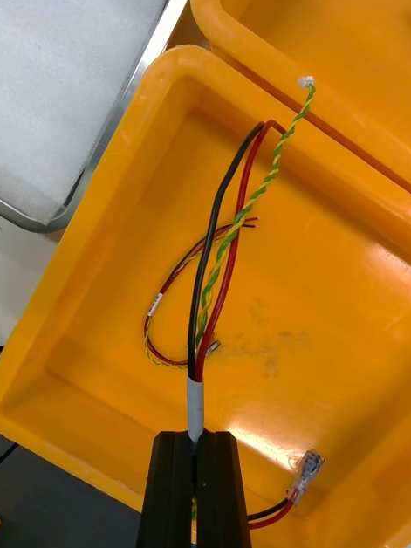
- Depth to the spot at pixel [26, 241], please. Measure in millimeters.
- Looks like 288 mm.
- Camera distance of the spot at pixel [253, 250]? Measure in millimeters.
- Its depth is about 275 mm.
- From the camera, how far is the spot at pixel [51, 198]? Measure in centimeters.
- The spot at pixel [51, 198] sits about 26.7 cm away.
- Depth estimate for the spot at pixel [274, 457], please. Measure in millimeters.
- Somewhere near 330 mm.
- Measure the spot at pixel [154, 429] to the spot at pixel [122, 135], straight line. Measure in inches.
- Roughly 10.4 in in a straight line.
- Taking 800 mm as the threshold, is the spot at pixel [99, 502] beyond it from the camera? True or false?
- True.
